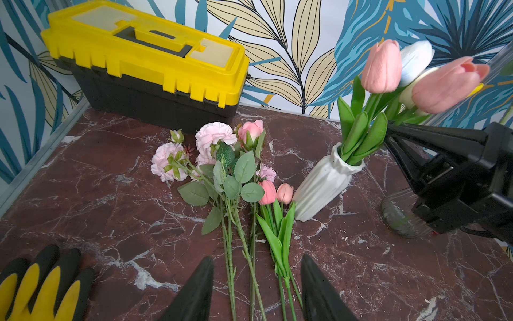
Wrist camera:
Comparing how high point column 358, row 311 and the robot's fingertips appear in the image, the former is lower.
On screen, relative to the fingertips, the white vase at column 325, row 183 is higher.
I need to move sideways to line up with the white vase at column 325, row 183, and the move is 11.4 cm right.
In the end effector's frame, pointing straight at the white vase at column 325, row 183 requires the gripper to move down.
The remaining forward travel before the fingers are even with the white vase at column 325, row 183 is 18.7 cm.
